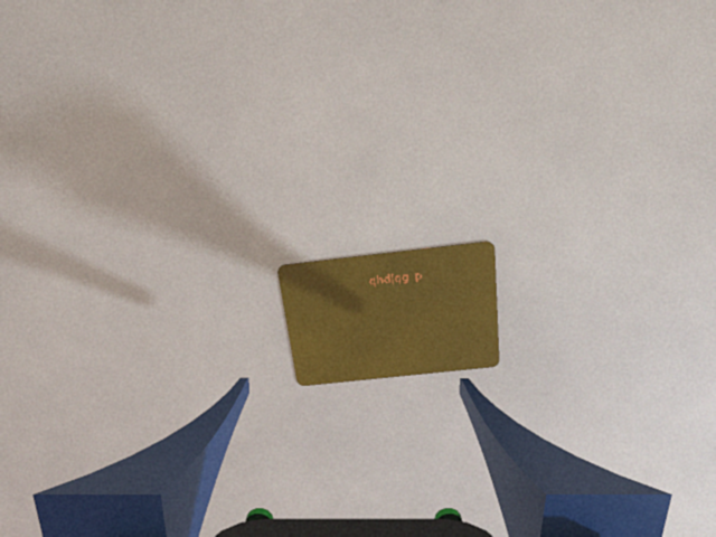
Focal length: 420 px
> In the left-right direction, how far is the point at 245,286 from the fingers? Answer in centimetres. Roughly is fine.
Left: 4 cm.
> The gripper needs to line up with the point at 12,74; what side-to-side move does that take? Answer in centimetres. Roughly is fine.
Left: 12 cm.
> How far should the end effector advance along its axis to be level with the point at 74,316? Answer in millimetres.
32 mm.
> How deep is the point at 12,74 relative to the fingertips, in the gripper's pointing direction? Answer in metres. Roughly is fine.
0.03 m.
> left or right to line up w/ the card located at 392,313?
Right.
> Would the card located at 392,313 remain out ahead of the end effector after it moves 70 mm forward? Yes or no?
No.
